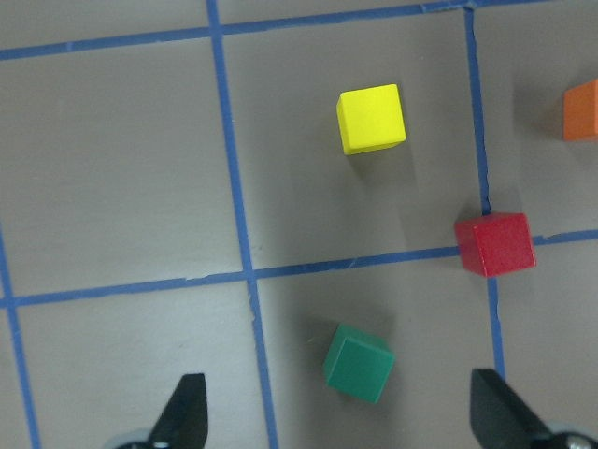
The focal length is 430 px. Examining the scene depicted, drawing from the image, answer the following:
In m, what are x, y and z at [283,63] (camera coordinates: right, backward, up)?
(-0.017, -0.417, 0.157)

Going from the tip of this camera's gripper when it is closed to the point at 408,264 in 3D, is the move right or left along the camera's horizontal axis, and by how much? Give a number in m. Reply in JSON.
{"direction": "right", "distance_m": 0.095}

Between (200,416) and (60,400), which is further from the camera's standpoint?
(60,400)

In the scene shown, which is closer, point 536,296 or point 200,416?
point 200,416

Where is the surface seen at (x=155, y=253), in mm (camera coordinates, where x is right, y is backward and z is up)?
(-144, -426, -27)

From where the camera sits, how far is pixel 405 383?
440 mm

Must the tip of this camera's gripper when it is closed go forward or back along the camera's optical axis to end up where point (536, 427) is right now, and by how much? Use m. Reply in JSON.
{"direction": "back", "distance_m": 0.050}

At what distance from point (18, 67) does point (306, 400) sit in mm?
429

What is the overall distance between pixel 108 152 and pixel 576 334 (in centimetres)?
50.1

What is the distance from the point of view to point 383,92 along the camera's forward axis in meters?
0.37

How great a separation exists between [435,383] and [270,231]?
0.747 ft

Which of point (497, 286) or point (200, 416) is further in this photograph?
point (497, 286)

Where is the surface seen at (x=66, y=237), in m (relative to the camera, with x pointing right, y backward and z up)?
(-0.230, -0.424, -0.011)

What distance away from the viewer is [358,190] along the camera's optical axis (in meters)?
0.43

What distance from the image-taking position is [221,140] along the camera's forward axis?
0.42 meters

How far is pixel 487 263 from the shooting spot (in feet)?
1.26

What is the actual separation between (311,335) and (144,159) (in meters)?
0.24

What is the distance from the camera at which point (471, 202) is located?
0.43m

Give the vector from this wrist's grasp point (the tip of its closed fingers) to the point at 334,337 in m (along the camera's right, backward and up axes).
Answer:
(0.020, -0.269, -0.052)

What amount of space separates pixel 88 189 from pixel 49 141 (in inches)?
2.31

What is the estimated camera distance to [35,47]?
412mm

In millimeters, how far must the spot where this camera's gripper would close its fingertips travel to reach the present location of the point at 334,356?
242

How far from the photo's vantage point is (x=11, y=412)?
433mm

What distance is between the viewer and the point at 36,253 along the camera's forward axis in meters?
0.42

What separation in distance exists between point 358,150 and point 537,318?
25.3cm
